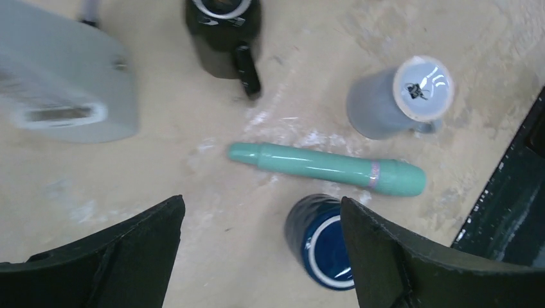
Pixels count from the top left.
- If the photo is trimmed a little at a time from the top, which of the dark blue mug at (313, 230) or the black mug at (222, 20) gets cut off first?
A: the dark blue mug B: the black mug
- B
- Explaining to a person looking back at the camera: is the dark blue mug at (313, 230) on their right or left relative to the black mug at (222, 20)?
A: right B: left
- B
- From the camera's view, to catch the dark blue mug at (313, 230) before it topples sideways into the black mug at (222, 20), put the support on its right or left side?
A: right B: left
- B
